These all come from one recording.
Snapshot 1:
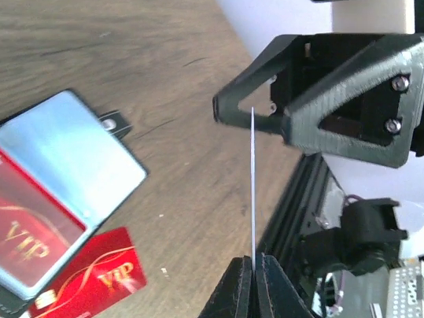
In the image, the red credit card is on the left.
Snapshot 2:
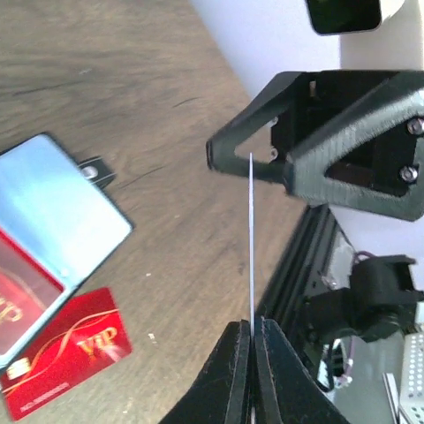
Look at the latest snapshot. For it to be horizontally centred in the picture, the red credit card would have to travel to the right.
